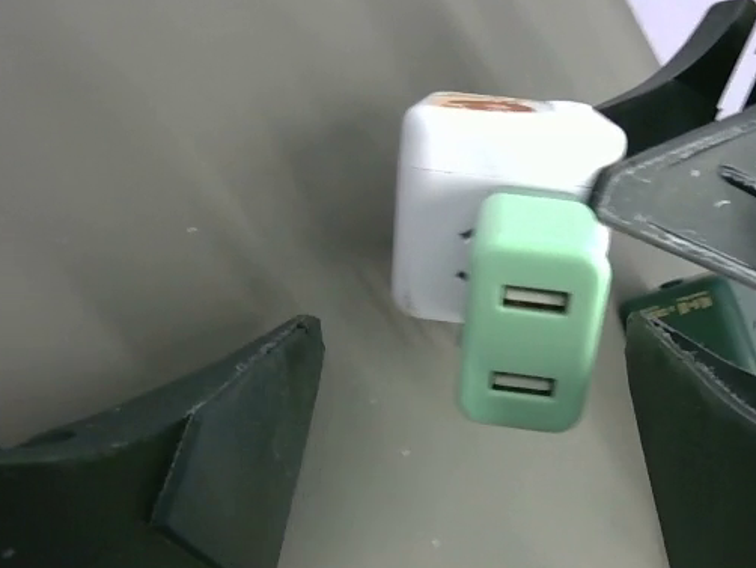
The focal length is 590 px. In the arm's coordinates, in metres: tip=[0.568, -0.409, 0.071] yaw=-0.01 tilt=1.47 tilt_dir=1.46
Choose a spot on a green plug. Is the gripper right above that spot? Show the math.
Green plug: at (533, 318)
Where the gripper would land: (368, 370)
Gap right in the image ≈ -0.009 m (measured parallel to the ground, though from here the point appears right of the landing spot)
Gap up in the image ≈ -0.009 m (measured parallel to the ground, though from here the point appears above the landing spot)
Image right, in the arm's axes = (cos(yaw), sin(yaw)) = (cos(-0.01), sin(-0.01)) = (1.000, -0.010)
Image up, in the arm's axes = (-sin(yaw), cos(yaw)) = (0.010, 1.000)
Move = gap right · image right + gap up · image up = -0.009 · (1.000, -0.010) + (-0.009) · (0.010, 1.000) = (-0.009, -0.009) m
New position = tip + move = (0.568, -0.409) + (-0.009, -0.009) = (0.559, -0.418) m
Distance to move = √((-0.009)² + (-0.009)²) = 0.013 m
Lined up (within 0.02 m)? 0.013 < 0.02, so yes
